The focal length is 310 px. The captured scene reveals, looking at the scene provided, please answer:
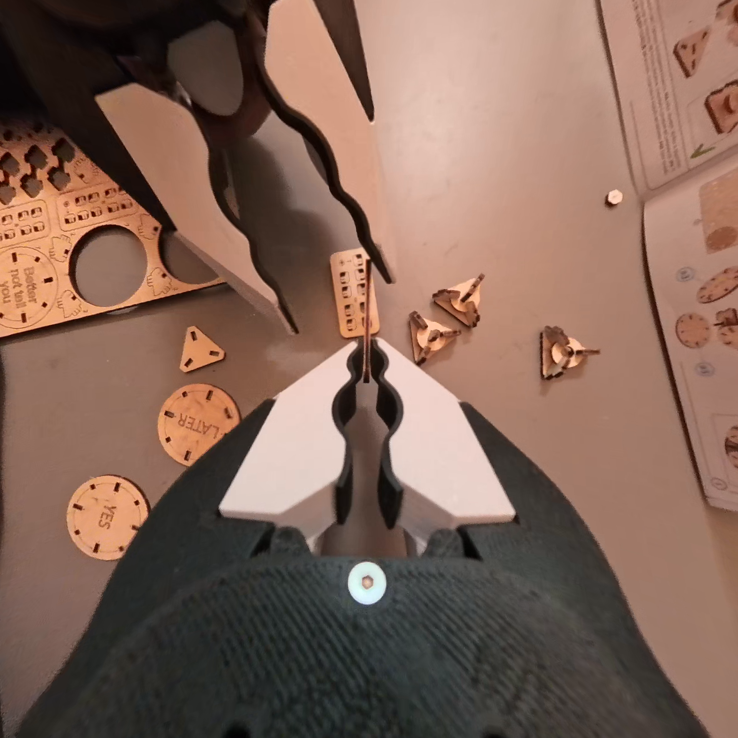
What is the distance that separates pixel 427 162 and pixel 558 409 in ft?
0.573

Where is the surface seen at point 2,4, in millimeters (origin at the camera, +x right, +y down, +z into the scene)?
(-98, -98, 83)

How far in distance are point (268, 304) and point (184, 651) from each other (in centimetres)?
12.1

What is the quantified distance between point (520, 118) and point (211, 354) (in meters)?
0.245

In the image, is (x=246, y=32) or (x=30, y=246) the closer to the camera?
(x=246, y=32)

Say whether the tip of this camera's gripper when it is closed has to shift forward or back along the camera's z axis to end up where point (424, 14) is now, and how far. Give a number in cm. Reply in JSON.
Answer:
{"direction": "forward", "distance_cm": 4.5}

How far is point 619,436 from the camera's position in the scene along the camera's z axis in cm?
18.7

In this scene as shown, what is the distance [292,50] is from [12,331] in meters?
0.241

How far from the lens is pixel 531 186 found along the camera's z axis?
0.633 ft

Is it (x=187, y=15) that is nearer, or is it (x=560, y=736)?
(x=560, y=736)

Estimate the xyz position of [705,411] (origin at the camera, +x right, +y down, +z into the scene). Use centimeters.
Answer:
(18.8, 2.4, 17.3)

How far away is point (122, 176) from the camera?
106 mm

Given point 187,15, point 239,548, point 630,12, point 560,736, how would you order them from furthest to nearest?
point 630,12
point 187,15
point 239,548
point 560,736

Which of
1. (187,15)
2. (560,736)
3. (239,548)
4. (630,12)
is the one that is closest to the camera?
(560,736)

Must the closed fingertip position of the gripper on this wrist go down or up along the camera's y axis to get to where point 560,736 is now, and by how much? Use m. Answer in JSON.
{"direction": "down", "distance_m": 0.058}

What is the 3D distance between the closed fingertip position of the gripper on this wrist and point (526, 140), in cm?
16.6

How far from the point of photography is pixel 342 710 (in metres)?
0.038

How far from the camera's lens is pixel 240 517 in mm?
64

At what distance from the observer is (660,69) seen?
0.558ft

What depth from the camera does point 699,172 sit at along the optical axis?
0.162m

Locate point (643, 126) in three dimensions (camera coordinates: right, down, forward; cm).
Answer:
(16.0, -14.2, 18.1)

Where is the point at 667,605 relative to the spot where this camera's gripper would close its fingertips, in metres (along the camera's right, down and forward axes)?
(0.176, 0.155, 0.030)

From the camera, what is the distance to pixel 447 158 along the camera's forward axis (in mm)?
195

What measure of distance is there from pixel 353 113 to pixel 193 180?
6.4 cm

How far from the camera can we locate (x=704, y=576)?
0.599 feet

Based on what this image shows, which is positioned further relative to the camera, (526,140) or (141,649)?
(526,140)

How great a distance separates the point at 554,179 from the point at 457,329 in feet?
0.381
